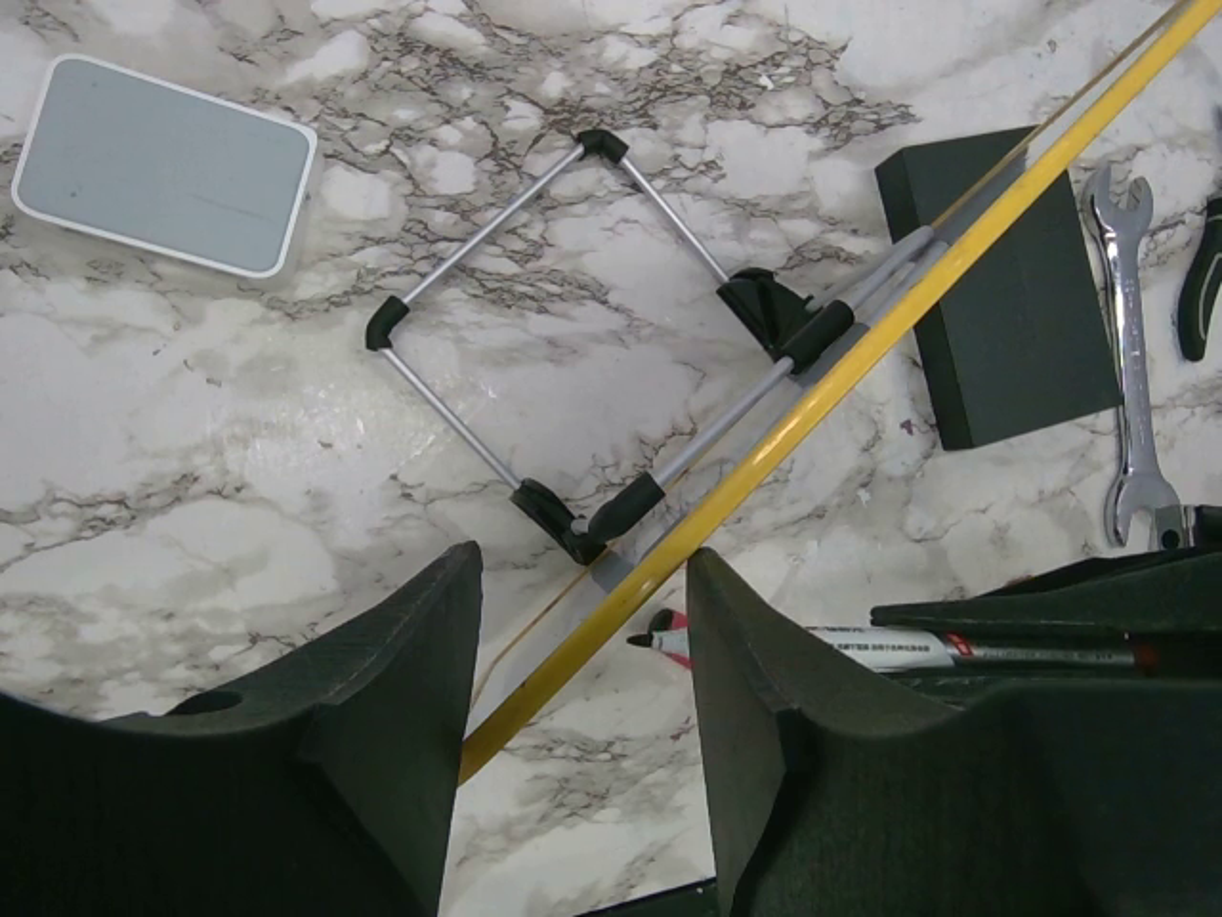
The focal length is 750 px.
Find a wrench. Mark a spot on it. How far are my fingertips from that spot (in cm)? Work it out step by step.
Where the fingertips would meet: pixel (583, 562), depth ≈ 14.9 cm
Wrench: pixel (1117, 228), depth ≈ 42.9 cm
Ahead = object depth − fingertip depth = 42.9 − 14.9 = 28.0 cm
Right of the fingertips ≈ 29.7 cm
Down from the fingertips ≈ -15.8 cm
Straight-line distance = √(ahead² + right² + down²) = √(28.0² + 29.7² + (-15.8)²) = 43.8 cm
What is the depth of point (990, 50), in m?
0.42
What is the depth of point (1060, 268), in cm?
39.7
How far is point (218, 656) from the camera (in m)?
0.32
